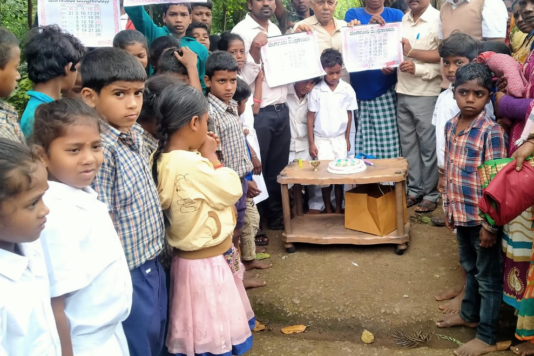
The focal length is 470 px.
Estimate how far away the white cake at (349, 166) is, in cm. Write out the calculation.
Endpoints: (327, 166), (366, 166)
Actual size ≈ 33.8 cm
Size in the image = 366 - 327 = 39 px
Distance from the camera = focal length × actual size / size in the image = 470 × 33.8 / 39 = 407.3 cm
